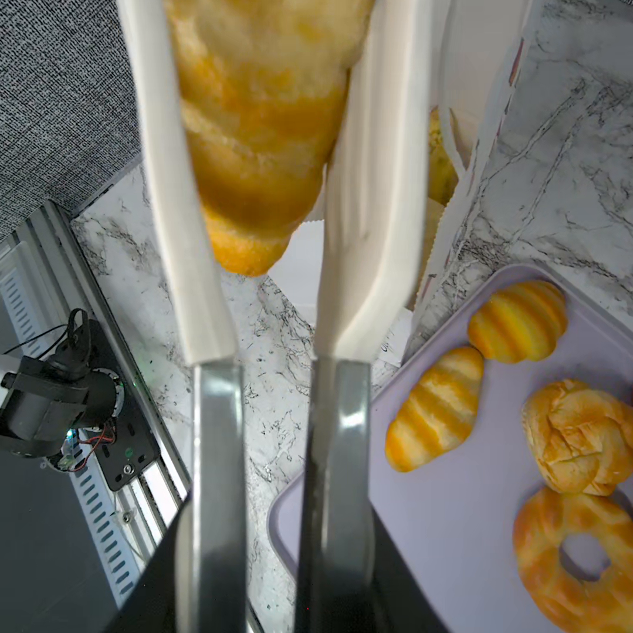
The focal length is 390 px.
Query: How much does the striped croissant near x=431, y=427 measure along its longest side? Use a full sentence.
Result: The estimated length of the striped croissant near x=431, y=427 is 5.1 inches.
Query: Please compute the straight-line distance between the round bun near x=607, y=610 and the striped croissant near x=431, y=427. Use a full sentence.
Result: A string stretched from the round bun near x=607, y=610 to the striped croissant near x=431, y=427 would measure 6.8 inches.
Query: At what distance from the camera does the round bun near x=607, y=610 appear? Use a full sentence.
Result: The round bun near x=607, y=610 is at a depth of 12.1 inches.
